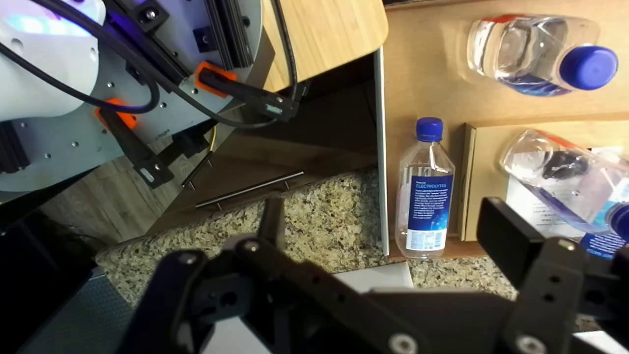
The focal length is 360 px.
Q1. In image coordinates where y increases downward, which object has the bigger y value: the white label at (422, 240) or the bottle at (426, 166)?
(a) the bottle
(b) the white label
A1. b

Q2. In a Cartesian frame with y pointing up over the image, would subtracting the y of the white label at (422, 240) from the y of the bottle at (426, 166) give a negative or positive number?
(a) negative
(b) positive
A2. b

